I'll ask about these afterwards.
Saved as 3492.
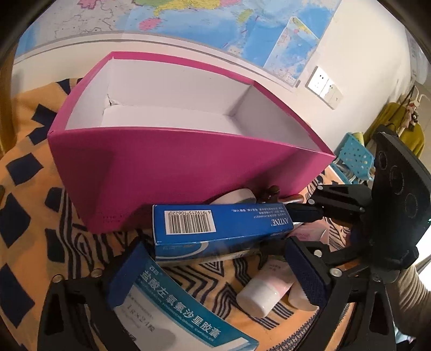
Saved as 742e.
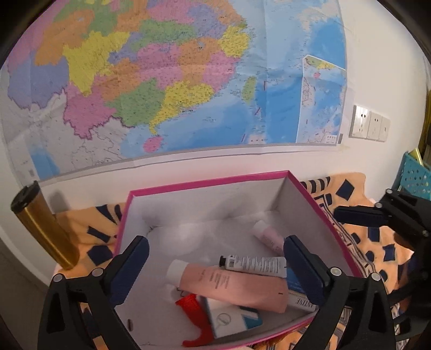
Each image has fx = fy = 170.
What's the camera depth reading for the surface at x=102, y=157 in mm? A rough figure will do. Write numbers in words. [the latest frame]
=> two hundred sixty millimetres
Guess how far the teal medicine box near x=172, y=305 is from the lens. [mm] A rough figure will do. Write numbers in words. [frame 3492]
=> eighty-nine millimetres
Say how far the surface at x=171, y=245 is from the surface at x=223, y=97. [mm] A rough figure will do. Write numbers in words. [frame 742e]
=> two hundred seventy-eight millimetres
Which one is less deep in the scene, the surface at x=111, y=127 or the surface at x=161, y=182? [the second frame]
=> the surface at x=111, y=127
